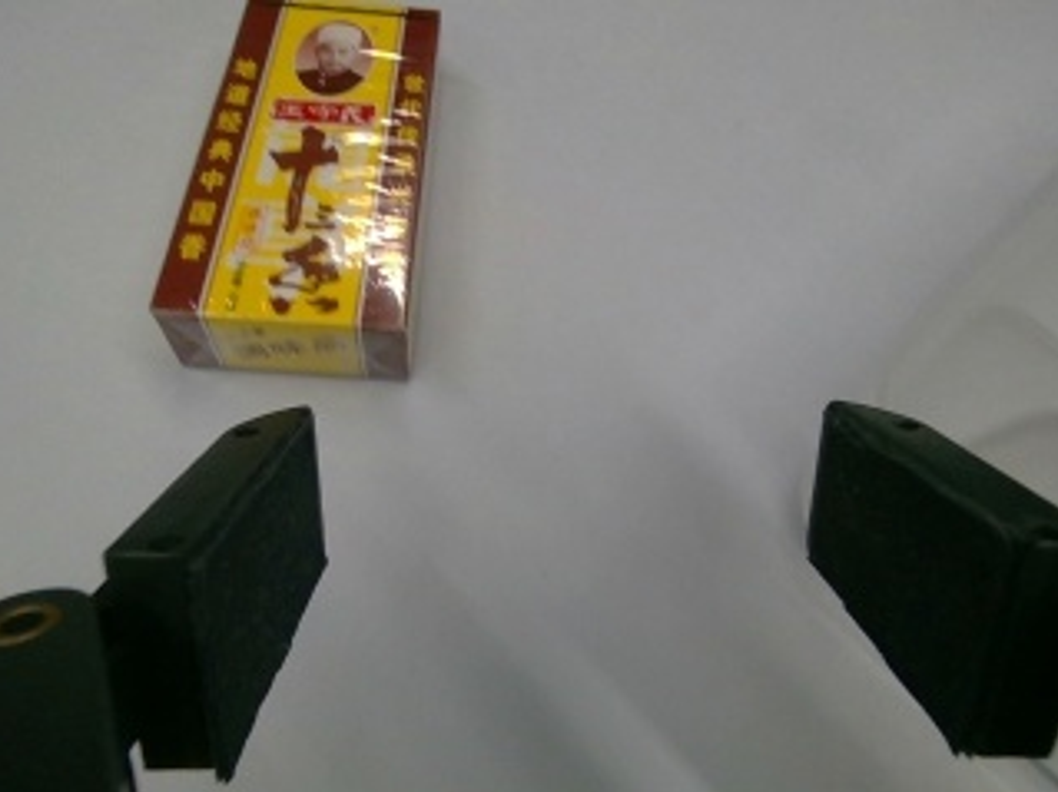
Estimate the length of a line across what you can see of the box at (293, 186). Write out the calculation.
Physical size ~ 5.8 cm
Opposite edges: (190, 178), (418, 197)
Size in pixels = sqrt((418 - 190)**2 + (197 - 178)**2) = 229 px
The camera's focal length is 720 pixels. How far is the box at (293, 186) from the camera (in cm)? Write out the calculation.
Distance = focal length * physical size / size in pixels = 720 * 5.8 / 229 = 18.2 cm
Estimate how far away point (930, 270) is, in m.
0.223
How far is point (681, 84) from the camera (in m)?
0.251
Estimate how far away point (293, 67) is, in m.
0.205
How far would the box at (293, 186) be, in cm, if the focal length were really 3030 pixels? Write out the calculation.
Distance = focal length * physical size / size in pixels = 3030 * 5.8 / 229 = 76.7 cm
